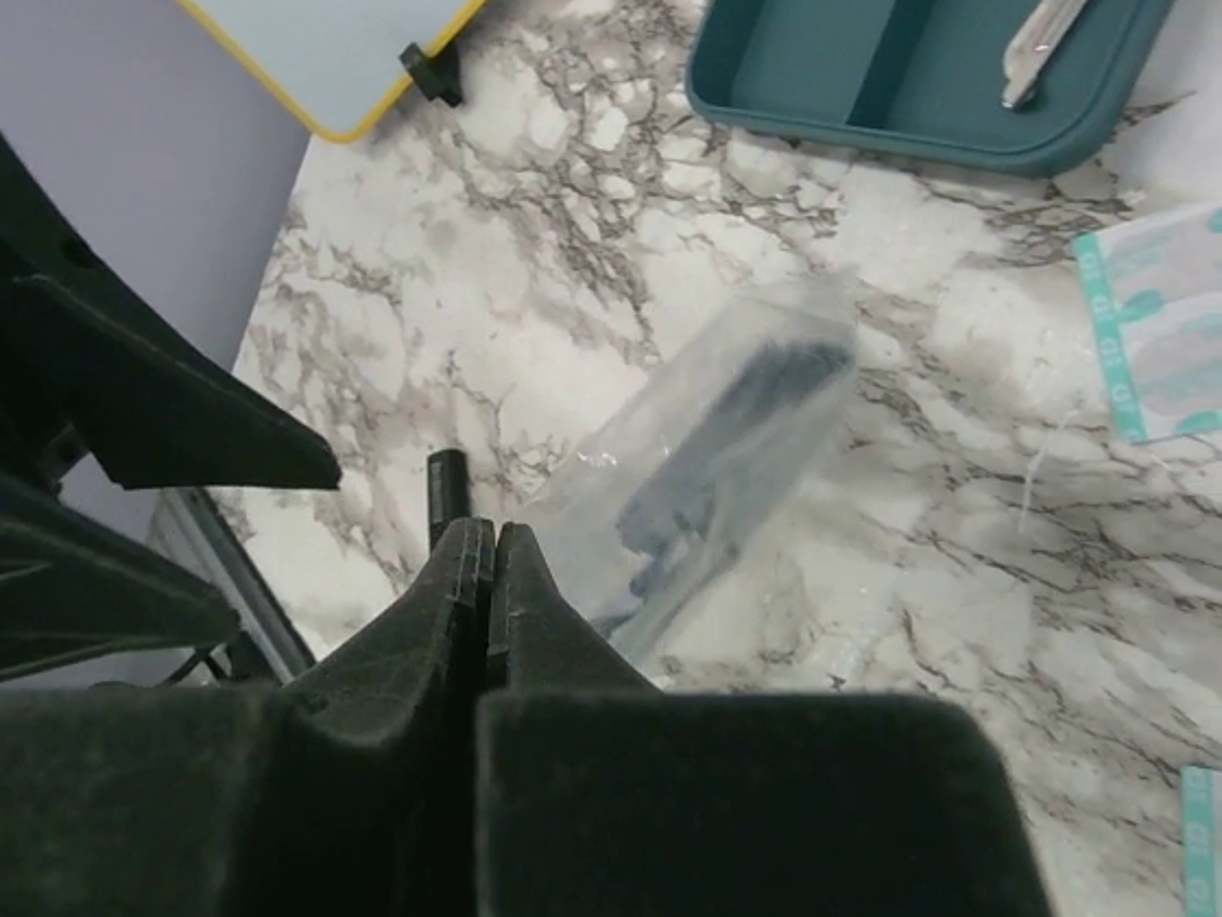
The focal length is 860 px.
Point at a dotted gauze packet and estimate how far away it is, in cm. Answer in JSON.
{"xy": [1151, 271], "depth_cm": 24.6}
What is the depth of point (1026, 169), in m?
0.254
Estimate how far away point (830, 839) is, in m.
0.030
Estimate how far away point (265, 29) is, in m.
0.498
